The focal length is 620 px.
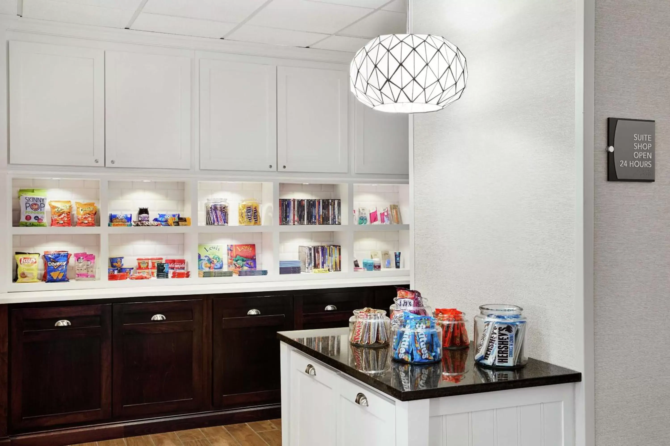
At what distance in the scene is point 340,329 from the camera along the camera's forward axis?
296 cm

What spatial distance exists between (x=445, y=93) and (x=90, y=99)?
2.77 m

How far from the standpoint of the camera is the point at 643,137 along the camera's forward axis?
2.13m

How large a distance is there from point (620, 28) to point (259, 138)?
2847mm

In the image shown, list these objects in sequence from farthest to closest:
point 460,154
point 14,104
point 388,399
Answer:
point 14,104 → point 460,154 → point 388,399

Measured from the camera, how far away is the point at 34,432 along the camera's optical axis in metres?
3.76

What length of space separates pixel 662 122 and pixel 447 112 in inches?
35.1

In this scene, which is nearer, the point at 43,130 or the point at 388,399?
the point at 388,399

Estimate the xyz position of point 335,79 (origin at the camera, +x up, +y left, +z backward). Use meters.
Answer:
(1.09, 0.00, -4.75)

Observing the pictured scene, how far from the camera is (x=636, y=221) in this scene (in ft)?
7.00

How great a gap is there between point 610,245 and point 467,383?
68cm

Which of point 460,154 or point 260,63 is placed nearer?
point 460,154

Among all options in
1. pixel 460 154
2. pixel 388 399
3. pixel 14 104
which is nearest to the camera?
pixel 388 399

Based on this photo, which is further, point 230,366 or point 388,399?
point 230,366

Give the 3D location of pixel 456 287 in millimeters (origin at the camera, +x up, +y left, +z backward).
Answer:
(-281, -528, -2713)

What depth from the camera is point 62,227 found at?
4047mm

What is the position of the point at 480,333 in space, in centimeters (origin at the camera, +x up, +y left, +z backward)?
(-38, -50, -216)

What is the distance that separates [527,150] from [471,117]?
40 cm

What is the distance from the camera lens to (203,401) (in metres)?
4.15

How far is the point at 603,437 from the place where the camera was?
2084 millimetres

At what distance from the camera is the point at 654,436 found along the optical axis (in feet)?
7.10

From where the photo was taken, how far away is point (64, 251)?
14.2ft

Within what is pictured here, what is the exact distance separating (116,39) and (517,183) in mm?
2975
